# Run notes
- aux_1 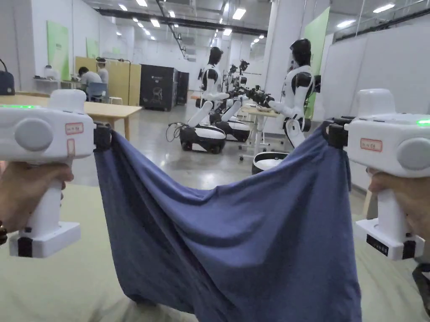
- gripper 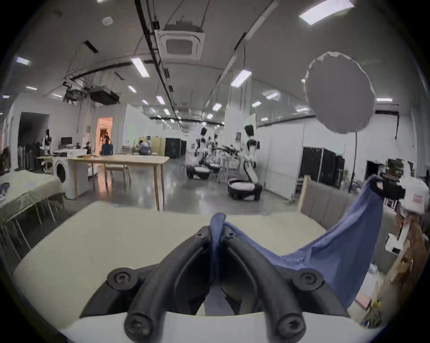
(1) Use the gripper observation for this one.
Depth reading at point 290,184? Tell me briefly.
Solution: The range from the camera to point 290,184 is 2.54 m.
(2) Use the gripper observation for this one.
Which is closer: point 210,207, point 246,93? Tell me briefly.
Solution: Of point 210,207 and point 246,93, nearest the camera position is point 210,207.
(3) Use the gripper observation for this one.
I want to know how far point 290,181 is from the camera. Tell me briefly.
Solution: From the lens, point 290,181 is about 2.54 m away.
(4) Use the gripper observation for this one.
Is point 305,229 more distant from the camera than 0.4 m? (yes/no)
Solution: Yes.
